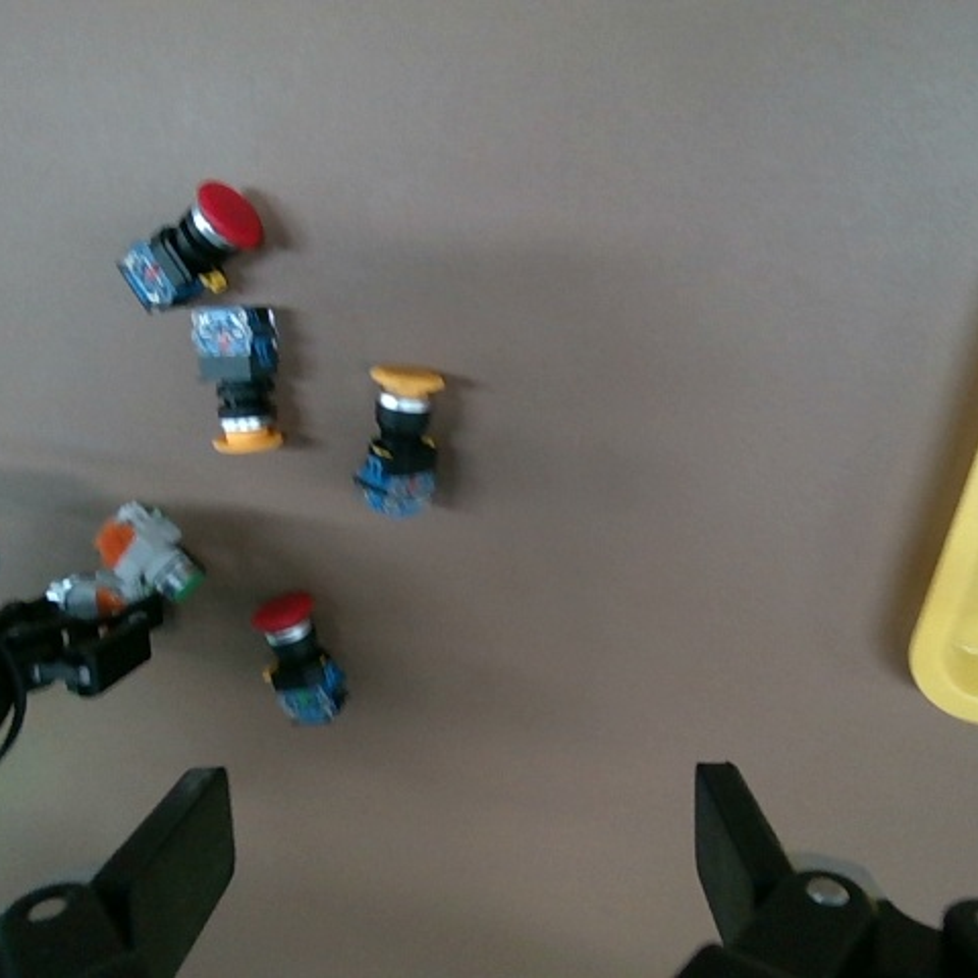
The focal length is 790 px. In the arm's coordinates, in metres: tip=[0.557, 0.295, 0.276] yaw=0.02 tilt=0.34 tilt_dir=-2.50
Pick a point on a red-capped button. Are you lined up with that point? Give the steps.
Red-capped button: at (223, 204)
Going straight down, the gripper lands at: (633, 448)
Error right in the picture ≈ -0.212 m
Error up in the picture ≈ 0.126 m
Picture right, in the arm's axes = (cos(yaw), sin(yaw)) = (cos(0.02), sin(0.02)) = (1.000, 0.020)
Picture up, in the arm's axes = (-sin(yaw), cos(yaw)) = (-0.020, 1.000)
Move = error right × picture right + error up × picture up = -0.212 × (1.000, 0.020) + 0.126 × (-0.020, 1.000) = (-0.215, 0.122) m
Target = tip + move = (0.557, 0.295) + (-0.215, 0.122) = (0.342, 0.417) m
Distance to move = √((-0.215)² + 0.122²) = 0.247 m
Lined up (within 0.02 m)? 0.247 ≥ 0.02, so no
